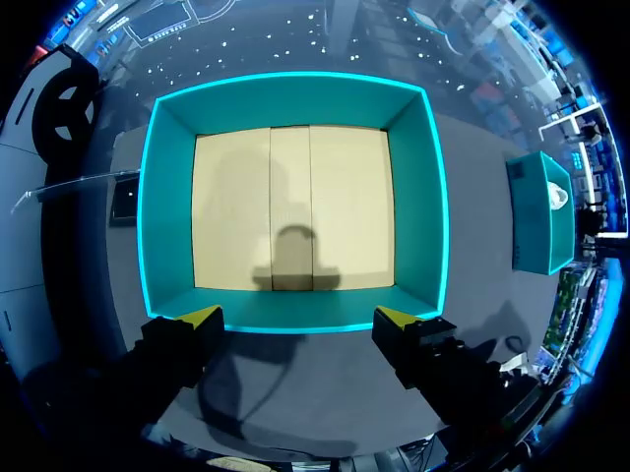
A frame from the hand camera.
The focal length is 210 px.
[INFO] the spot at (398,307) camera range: 235 mm
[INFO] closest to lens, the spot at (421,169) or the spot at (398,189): The spot at (421,169)
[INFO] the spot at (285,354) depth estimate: 340 mm
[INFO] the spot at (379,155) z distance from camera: 333 mm
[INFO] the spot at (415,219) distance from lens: 268 mm
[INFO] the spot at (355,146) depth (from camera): 331 mm
